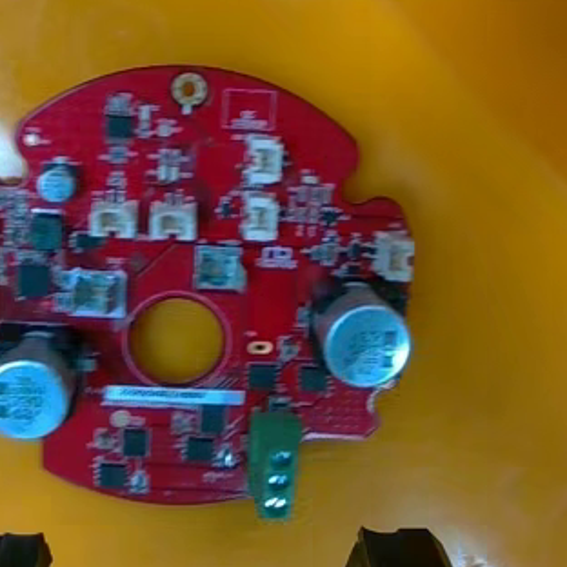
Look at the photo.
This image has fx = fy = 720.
the green terminal block near (x=271, y=464) maximum length	2.2cm
